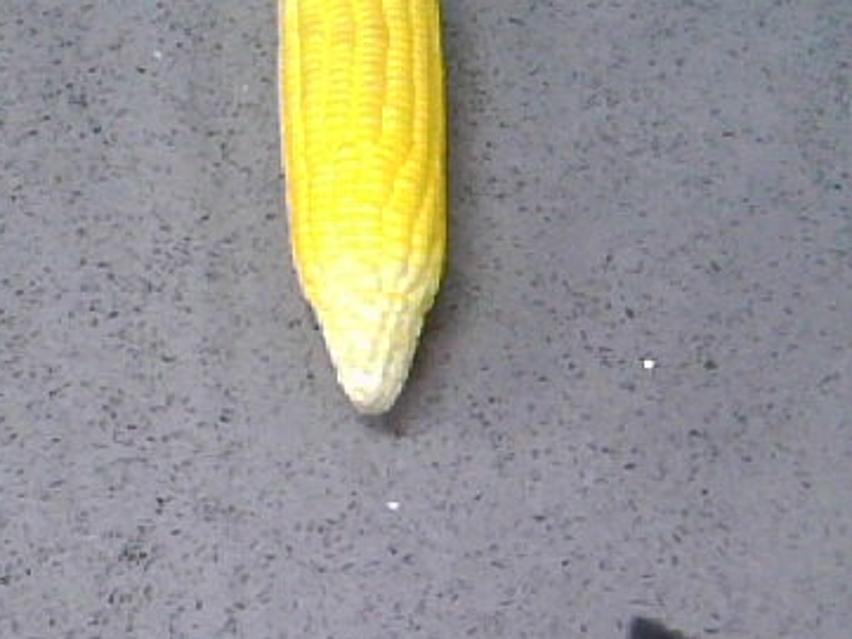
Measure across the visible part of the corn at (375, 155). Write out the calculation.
Physical span ≈ 4.5 cm
Edges: (284, 155), (444, 155)
Apparent span = 444 − 284 = 160 px
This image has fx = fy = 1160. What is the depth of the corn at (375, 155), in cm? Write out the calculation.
Distance from the camera = focal length × physical span ÷ apparent span = 1160 × 4.5 ÷ 160 = 32.6 cm
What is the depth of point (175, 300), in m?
0.336
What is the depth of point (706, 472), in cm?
31.3
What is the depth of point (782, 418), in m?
0.324
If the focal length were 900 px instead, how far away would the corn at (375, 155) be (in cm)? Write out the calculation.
Distance from the camera = focal length × physical span ÷ apparent span = 900 × 4.5 ÷ 160 = 25.3 cm
